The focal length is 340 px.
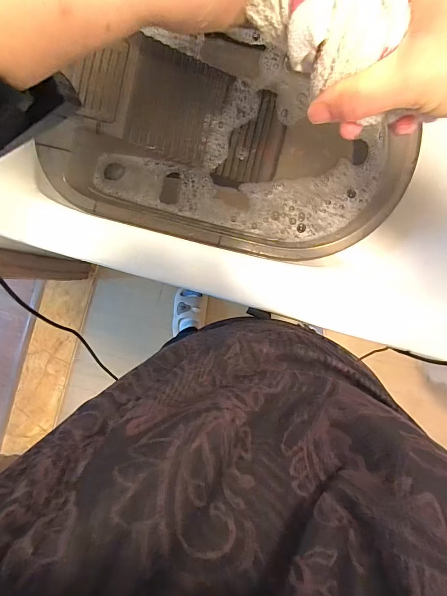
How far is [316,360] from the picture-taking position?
0.917 ft

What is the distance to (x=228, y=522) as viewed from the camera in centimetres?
14.6

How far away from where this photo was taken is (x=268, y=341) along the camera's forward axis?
0.280 meters

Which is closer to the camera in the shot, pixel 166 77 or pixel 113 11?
pixel 113 11

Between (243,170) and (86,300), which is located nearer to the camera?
(243,170)

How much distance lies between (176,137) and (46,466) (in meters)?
0.437

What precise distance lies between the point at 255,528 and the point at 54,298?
1.316 metres

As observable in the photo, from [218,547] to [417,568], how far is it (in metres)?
0.070

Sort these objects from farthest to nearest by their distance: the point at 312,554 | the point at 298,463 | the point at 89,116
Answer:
1. the point at 89,116
2. the point at 298,463
3. the point at 312,554

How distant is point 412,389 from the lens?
1.326 m

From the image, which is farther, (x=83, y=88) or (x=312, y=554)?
(x=83, y=88)

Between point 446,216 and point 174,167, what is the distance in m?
0.371

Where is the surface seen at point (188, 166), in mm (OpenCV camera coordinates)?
(-49, -185, 481)

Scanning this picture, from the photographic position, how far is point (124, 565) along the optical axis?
0.363 feet

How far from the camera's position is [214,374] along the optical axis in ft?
0.783

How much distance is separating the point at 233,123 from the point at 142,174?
5.78 inches

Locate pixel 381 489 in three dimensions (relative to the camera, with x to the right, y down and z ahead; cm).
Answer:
(6.5, 7.8, 14.0)

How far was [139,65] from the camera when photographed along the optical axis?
0.448 meters

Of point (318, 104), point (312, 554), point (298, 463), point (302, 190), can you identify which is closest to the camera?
point (312, 554)

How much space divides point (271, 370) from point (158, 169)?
0.342m

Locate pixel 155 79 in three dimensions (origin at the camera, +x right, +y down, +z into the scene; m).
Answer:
(-0.091, -0.291, 0.458)

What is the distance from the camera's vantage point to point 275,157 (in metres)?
0.514

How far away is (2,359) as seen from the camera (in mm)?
1312
